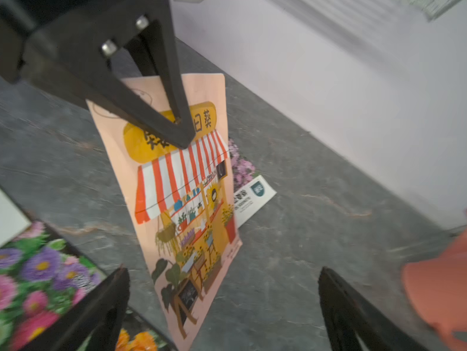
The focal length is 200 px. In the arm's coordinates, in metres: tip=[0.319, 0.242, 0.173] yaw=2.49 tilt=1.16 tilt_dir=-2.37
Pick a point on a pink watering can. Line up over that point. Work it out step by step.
Pink watering can: pixel (454, 285)
Where the gripper would land: (189, 301)
Gap right in the image ~ 0.402 m
Gap up in the image ~ 0.043 m
Image right, in the arm's axes = (cos(yaw), sin(yaw)) = (cos(2.49), sin(2.49)) = (-0.795, 0.606)
Image up, in the arm's axes = (-sin(yaw), cos(yaw)) = (-0.606, -0.795)
Move = gap right * image right + gap up * image up = 0.402 * (-0.795, 0.606) + 0.043 * (-0.606, -0.795) = (-0.346, 0.209) m
New position = tip + move = (0.319, 0.242) + (-0.346, 0.209) = (-0.027, 0.451) m
Distance to move = sqrt((-0.346)**2 + 0.209**2) = 0.404 m
Lined up already (within 0.02 m)? 0.404 >= 0.02, so no
